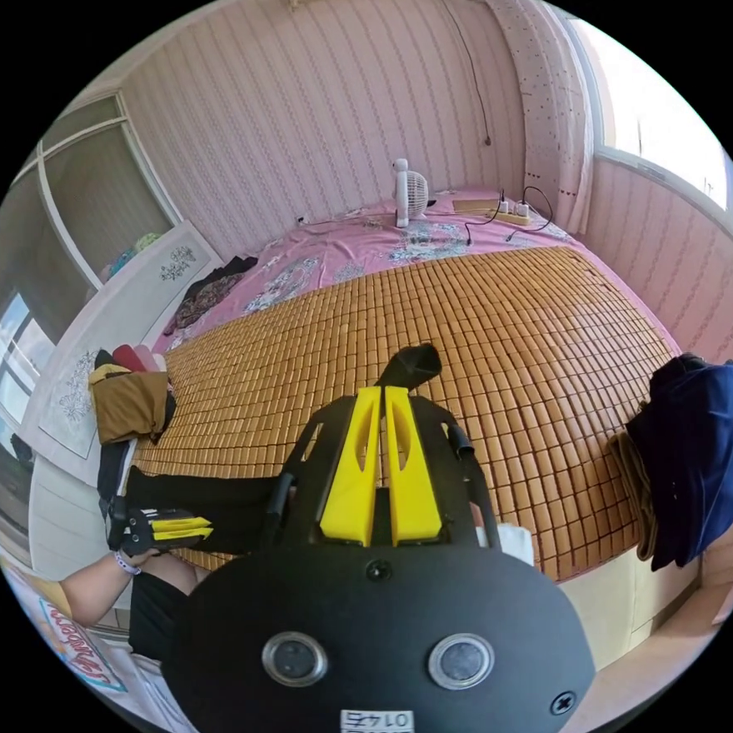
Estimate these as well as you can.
<question>Work out how far the spot at pixel (x=554, y=389) is from the camera's viewpoint. Answer in a sentence.</question>
<answer>Looking through the camera, the spot at pixel (x=554, y=389) is about 34.9 cm away.</answer>
<question>Which has the larger depth value, the spot at pixel (x=411, y=312) or the spot at pixel (x=275, y=418)? Answer in a sentence.</question>
<answer>Of the two, the spot at pixel (x=411, y=312) and the spot at pixel (x=275, y=418), the farther is the spot at pixel (x=411, y=312).</answer>
<question>What distance is there between the spot at pixel (x=275, y=418) and the spot at pixel (x=526, y=401)? Answer in a sentence.</question>
<answer>The Euclidean distance from the spot at pixel (x=275, y=418) to the spot at pixel (x=526, y=401) measures 53.0 cm.</answer>
<question>How far off is the spot at pixel (x=526, y=401) from whoever took this picture? Answer in a sentence.</question>
<answer>The spot at pixel (x=526, y=401) lies at roughly 35.8 cm from the camera.</answer>
<question>What's the distance to the spot at pixel (x=210, y=324) from the camera position? Answer in a sentence.</question>
<answer>The z-distance from the camera to the spot at pixel (x=210, y=324) is 102.6 cm.</answer>
<question>Can you tell how far the spot at pixel (x=317, y=237) is from the camera? Answer in a sentence.</question>
<answer>The camera sees the spot at pixel (x=317, y=237) at a depth of 128.7 cm.</answer>
<question>the camera and the spot at pixel (x=178, y=404) less than 50 cm apart? Answer yes or no.</question>
<answer>No.</answer>
<question>how far away is the spot at pixel (x=317, y=237) from the spot at pixel (x=554, y=389)
Answer in a sentence.</question>
<answer>The straight-line distance between the spot at pixel (x=554, y=389) and the spot at pixel (x=317, y=237) is 139.6 cm.</answer>
